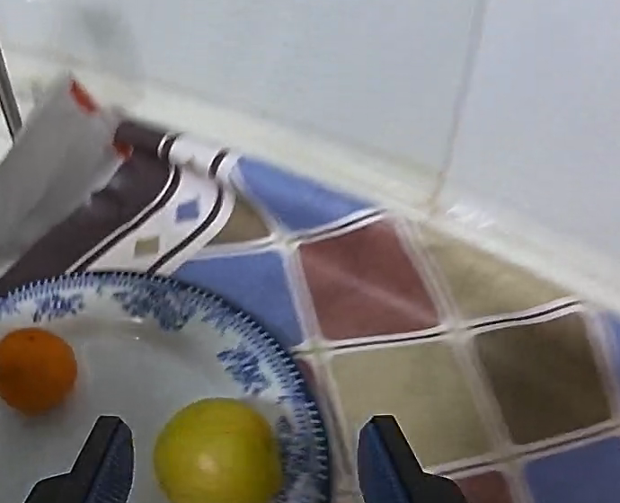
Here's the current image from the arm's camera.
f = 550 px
Question: is the yellow fruit at column 217, row 456 further away than 100 millimeters from cam
Answer: yep

Question: Quick one: depth of the plate at column 284, row 379 in millimetres?
Answer: 250

Question: What distance is there between the plate at column 284, row 379 and the yellow fruit at column 217, row 456 in millimetres?
Answer: 68

Question: distance from camera to point column 23, row 108 in millimetres?
Answer: 402

Question: What's the camera depth reading for point column 489, row 21 in millimetres?
Answer: 220

Question: Does the gap between the lens and point column 72, row 122 exceed 700 millimeters?
Answer: nope

